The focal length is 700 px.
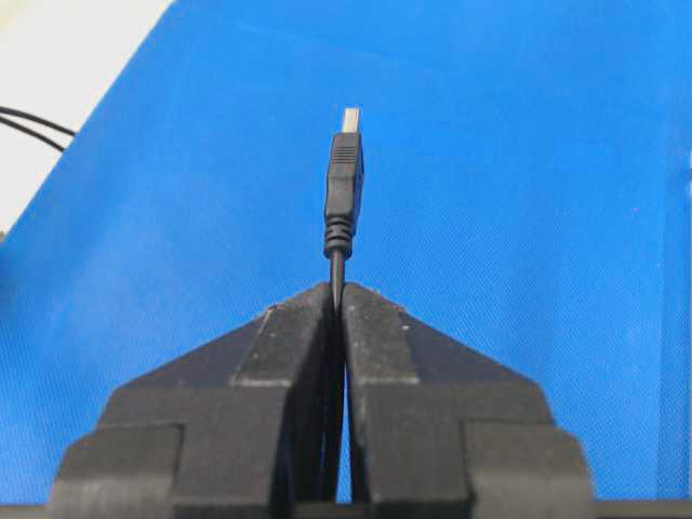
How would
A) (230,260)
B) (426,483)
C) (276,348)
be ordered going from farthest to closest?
(230,260) > (276,348) > (426,483)

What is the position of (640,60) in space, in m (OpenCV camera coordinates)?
(0.134, -0.094, 0.315)

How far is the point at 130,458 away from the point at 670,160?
0.277 metres

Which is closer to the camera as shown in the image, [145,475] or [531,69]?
[145,475]

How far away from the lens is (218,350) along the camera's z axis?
3.78 inches

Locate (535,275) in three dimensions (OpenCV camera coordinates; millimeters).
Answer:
(73, 2, 266)

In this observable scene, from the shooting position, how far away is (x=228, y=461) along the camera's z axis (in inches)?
2.64

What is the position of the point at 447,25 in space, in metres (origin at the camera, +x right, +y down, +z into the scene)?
(0.050, -0.115, 0.331)

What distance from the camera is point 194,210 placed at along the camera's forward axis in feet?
0.936

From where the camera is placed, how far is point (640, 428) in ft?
0.763

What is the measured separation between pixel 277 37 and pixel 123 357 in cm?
16.6

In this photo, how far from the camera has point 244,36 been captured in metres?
0.328

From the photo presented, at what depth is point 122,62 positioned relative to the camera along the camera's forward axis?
1.163 feet

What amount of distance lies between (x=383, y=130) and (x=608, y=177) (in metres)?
0.094

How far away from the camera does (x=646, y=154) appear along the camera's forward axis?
0.952 feet

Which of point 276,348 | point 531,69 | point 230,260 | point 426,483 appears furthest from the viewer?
point 531,69

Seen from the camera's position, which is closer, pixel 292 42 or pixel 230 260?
pixel 230 260

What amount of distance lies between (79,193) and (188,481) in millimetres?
247

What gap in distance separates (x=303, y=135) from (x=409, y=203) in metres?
0.056

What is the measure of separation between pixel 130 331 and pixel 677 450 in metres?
0.191

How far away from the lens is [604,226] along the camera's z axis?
274 millimetres

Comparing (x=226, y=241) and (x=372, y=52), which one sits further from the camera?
(x=372, y=52)

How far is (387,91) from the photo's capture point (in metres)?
0.312
